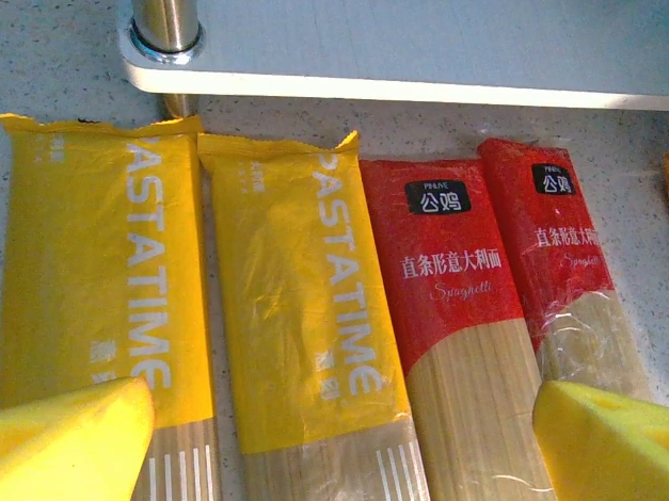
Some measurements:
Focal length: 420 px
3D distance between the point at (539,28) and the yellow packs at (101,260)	27.7 centimeters
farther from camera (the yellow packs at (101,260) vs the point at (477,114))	the point at (477,114)
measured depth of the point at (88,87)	22.7 centimeters
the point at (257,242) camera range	20.4 centimeters
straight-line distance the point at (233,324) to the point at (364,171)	11.1 centimeters
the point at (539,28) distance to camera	25.2 centimeters
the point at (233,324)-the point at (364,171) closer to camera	the point at (233,324)
